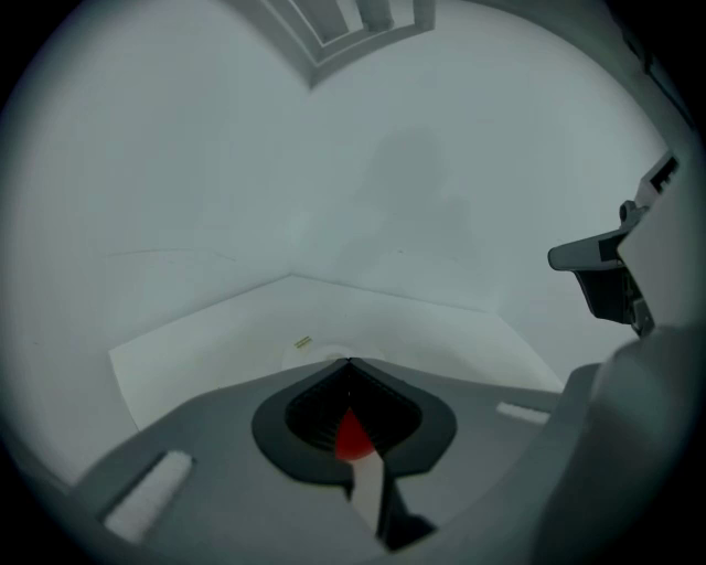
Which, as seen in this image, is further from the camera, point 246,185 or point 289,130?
point 289,130

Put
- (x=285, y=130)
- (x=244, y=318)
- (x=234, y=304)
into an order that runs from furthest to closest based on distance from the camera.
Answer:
(x=285, y=130) → (x=234, y=304) → (x=244, y=318)

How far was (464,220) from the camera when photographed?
0.46m

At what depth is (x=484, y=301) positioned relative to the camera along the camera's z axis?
49.6 centimetres

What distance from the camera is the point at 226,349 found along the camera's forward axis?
232mm

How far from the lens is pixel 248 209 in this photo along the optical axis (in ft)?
1.38

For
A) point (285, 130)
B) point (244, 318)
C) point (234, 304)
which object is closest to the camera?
point (244, 318)

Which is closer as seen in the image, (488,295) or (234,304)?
(234,304)

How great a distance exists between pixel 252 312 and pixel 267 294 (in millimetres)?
122

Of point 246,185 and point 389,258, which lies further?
point 389,258

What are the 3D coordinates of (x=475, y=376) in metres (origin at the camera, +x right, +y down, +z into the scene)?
(0.215, 0.169, 0.227)

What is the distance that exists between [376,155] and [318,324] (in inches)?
22.22

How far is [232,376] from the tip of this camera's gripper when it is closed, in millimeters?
210

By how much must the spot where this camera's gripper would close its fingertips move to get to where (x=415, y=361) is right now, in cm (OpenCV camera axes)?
(10.3, 9.1, 15.8)

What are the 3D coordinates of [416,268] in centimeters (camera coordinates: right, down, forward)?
(21.6, -3.9, 54.1)

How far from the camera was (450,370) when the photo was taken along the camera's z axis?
0.25 meters

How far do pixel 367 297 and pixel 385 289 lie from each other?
0.282 feet

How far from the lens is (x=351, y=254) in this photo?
59.1 cm

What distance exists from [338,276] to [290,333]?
1.124 feet

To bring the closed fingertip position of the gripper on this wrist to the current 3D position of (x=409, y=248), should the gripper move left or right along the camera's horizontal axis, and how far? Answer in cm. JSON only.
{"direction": "right", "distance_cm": 18.2}

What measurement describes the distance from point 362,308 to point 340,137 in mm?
608

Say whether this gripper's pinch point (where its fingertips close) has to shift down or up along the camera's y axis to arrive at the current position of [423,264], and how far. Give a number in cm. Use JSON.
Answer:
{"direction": "up", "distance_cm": 10.7}

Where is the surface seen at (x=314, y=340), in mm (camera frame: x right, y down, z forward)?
(-71, 113, 299)

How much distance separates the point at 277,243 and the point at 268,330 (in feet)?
1.24

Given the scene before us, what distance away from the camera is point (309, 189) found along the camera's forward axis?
0.57 meters

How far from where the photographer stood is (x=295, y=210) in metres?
0.61

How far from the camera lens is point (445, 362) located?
0.869 ft
